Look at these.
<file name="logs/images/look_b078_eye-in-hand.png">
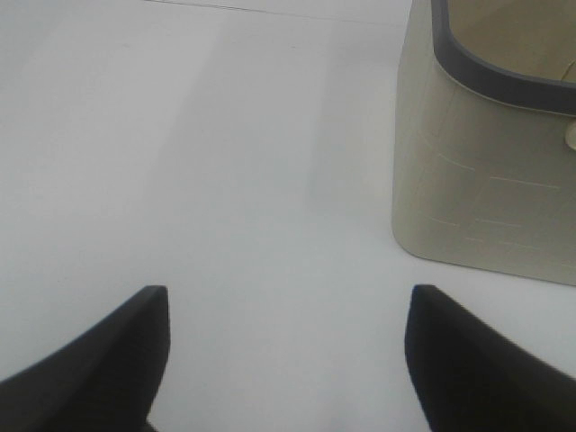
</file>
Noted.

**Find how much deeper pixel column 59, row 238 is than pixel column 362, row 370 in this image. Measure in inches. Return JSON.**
{"estimate_in": 2.3}

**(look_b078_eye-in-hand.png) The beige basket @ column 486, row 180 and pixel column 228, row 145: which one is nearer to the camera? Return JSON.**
{"estimate": "beige basket @ column 486, row 180"}

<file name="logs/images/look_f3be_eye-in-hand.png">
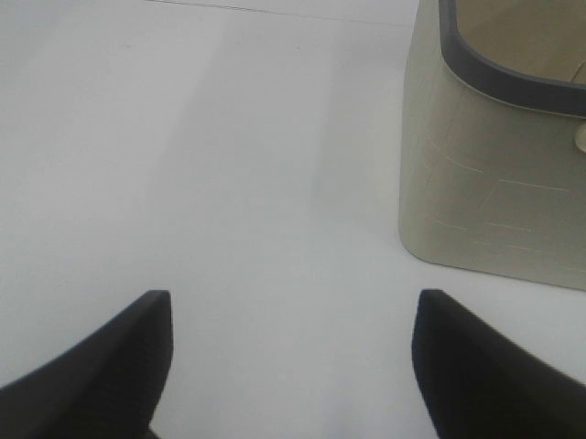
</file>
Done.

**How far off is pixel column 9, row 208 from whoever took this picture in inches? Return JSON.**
{"estimate_in": 17.0}

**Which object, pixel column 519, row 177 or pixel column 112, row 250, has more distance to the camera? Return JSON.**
{"estimate": "pixel column 112, row 250"}

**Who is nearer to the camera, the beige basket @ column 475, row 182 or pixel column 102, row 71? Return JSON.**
{"estimate": "beige basket @ column 475, row 182"}

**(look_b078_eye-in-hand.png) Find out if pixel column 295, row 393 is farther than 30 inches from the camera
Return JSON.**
{"estimate": false}

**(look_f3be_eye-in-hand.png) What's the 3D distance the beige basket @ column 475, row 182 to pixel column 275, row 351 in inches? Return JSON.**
{"estimate_in": 7.8}

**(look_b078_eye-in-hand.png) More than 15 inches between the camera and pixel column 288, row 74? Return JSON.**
{"estimate": true}

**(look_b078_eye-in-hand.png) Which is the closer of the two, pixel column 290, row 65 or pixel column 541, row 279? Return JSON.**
{"estimate": "pixel column 541, row 279"}

